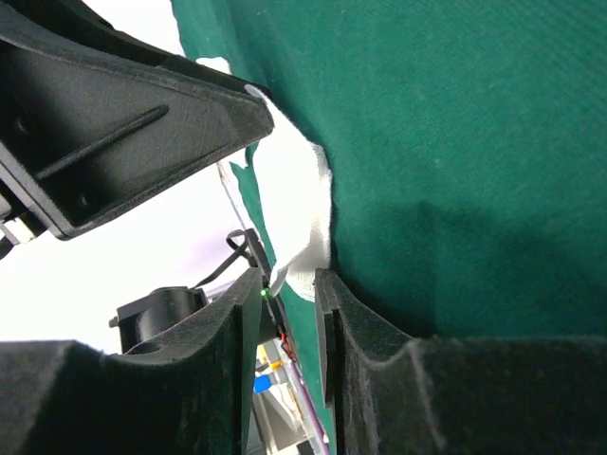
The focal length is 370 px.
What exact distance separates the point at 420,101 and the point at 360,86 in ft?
0.071

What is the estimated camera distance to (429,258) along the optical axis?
7.8 cm

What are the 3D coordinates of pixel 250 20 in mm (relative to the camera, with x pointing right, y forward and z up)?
(-21, 143, 81)

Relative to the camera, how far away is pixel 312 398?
370 millimetres

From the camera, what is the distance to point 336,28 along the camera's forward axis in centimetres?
8.4

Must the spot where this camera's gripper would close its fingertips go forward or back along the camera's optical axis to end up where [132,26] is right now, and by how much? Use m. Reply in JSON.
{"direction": "forward", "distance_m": 0.283}

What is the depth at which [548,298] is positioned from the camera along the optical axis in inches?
2.05

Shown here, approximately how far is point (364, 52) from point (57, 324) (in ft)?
2.457

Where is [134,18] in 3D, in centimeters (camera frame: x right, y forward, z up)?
(-19.9, 42.9, 24.5)

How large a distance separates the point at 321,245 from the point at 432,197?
6.9 cm

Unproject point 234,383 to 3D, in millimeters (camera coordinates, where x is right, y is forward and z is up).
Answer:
(-17, 92, -38)

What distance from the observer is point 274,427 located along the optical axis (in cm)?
195.8

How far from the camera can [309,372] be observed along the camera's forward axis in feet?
1.072

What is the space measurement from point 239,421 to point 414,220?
0.227 ft

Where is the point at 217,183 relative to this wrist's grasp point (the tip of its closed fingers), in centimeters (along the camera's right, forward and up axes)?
(-13.6, 46.1, 9.3)

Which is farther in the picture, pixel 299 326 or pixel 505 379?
pixel 299 326

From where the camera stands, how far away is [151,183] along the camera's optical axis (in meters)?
0.134

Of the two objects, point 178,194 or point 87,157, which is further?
point 178,194

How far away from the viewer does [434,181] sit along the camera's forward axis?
0.068 metres

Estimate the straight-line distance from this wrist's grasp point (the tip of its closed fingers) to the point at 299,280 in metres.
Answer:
0.007

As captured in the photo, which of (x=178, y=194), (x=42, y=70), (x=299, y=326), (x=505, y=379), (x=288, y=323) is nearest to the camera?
(x=505, y=379)

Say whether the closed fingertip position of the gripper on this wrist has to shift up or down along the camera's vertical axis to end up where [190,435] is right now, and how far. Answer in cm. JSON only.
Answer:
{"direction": "down", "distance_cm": 1.7}

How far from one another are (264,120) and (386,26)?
67 millimetres

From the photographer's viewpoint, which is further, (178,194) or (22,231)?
(178,194)

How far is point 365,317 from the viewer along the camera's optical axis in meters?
0.093

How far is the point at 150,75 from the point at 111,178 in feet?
0.132

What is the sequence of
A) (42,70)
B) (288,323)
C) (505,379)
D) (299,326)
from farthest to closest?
1. (288,323)
2. (299,326)
3. (42,70)
4. (505,379)
